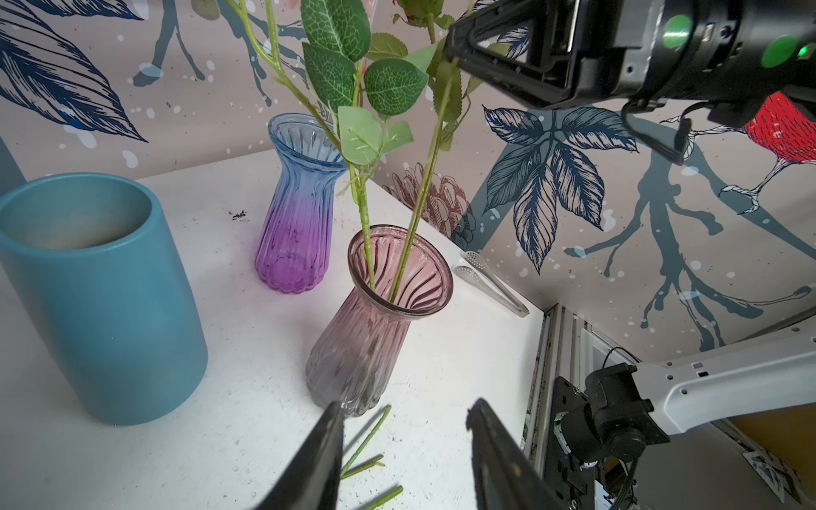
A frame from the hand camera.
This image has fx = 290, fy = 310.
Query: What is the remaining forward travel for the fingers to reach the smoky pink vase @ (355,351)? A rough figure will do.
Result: 15 centimeters
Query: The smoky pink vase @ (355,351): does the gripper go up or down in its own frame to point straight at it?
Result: down
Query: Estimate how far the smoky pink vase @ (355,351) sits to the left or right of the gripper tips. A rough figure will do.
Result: left by 5 centimeters
